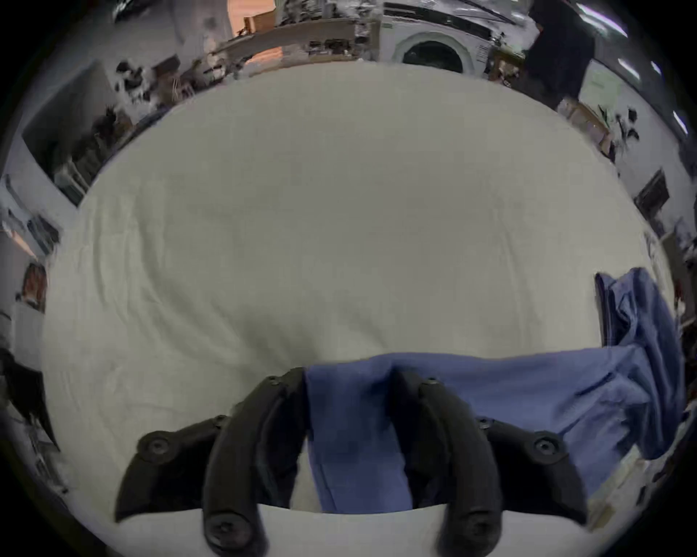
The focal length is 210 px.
camera range to the surface at (381, 359)	10.9 cm
camera range to the surface at (411, 292)	12.4 cm
the surface at (385, 304) depth from viewpoint	12.2 cm
camera range to the surface at (276, 362)	11.2 cm
